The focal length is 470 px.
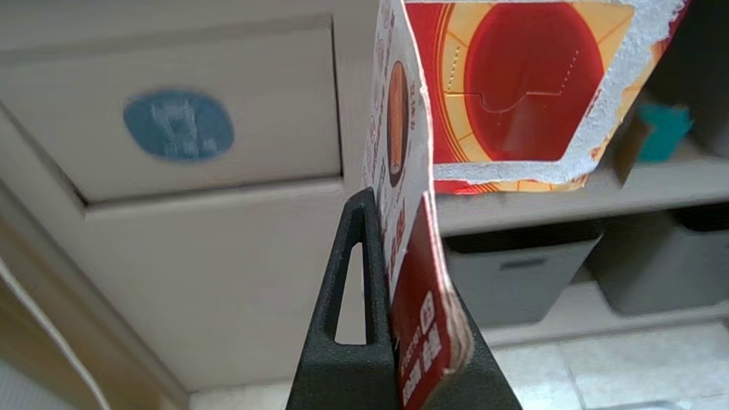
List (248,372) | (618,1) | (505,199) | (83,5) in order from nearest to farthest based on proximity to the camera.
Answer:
(618,1), (83,5), (505,199), (248,372)

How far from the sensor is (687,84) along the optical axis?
74.3 centimetres

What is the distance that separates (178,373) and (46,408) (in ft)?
0.837

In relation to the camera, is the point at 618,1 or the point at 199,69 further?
the point at 199,69

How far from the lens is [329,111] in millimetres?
471

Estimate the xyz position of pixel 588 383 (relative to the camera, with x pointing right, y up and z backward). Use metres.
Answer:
(0.445, -0.358, -0.952)

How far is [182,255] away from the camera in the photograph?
589 millimetres

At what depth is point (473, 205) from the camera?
682mm

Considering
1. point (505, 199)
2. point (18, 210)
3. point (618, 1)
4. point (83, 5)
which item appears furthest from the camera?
point (505, 199)

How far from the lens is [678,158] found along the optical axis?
731mm

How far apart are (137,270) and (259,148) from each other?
0.843 ft

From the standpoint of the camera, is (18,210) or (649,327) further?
(649,327)

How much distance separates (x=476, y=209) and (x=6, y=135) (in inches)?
21.98

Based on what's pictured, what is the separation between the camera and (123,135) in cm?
45.2

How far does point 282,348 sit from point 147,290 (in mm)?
287

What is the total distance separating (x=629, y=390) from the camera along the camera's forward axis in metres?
0.944

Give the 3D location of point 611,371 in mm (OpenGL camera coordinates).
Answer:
(496, -336, -967)

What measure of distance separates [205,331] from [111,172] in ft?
1.171

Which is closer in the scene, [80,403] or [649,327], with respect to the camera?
[80,403]

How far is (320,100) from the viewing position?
459 mm

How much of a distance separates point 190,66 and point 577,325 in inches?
35.96

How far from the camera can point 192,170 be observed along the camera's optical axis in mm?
508

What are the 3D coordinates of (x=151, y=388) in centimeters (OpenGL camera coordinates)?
(-37.8, -32.3, -79.7)
